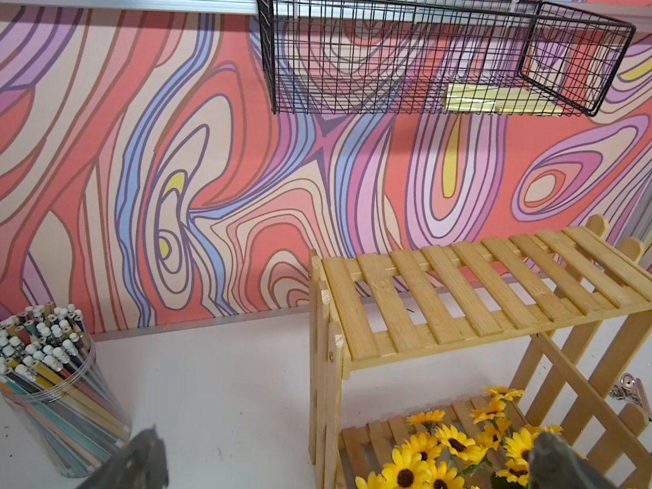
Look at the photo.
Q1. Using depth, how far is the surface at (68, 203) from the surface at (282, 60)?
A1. 34.0 cm

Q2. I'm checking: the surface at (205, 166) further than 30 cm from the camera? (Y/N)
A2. Y

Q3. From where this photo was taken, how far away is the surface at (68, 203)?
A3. 51.5 cm

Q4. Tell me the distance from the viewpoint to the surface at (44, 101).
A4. 45.2 cm

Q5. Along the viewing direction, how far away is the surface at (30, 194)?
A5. 50.0 cm

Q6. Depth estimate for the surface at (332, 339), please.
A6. 24.7 cm

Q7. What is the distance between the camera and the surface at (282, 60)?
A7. 48.5 cm

